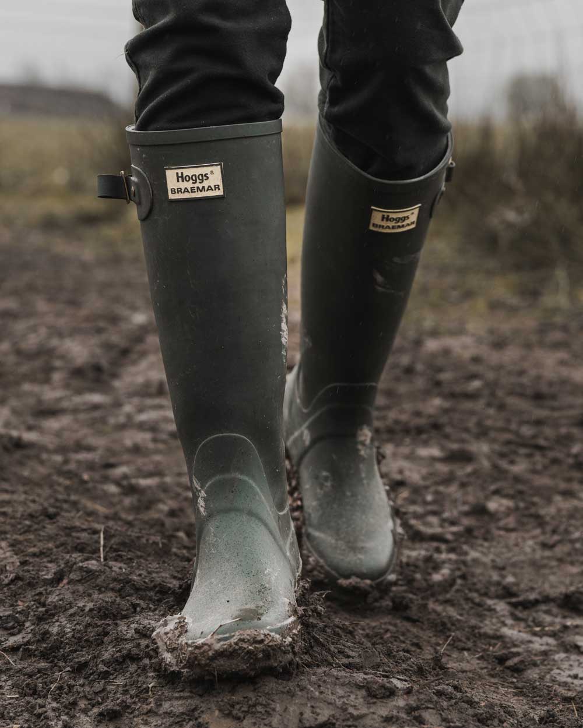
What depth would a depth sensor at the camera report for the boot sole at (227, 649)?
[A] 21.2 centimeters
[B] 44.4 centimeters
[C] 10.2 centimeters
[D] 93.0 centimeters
[D] 93.0 centimeters

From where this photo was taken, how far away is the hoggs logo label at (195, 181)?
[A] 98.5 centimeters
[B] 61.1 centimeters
[A] 98.5 centimeters

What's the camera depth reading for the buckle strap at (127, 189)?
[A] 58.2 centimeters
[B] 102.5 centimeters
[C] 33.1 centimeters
[B] 102.5 centimeters

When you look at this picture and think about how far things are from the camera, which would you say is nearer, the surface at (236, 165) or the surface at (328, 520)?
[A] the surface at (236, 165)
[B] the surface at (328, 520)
[A] the surface at (236, 165)

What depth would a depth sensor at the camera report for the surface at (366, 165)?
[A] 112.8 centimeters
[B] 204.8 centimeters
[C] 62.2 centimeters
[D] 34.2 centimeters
[A] 112.8 centimeters

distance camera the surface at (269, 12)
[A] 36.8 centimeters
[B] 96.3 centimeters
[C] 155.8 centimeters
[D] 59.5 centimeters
[B] 96.3 centimeters

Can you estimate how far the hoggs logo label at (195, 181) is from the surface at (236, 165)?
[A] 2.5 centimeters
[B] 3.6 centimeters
[B] 3.6 centimeters

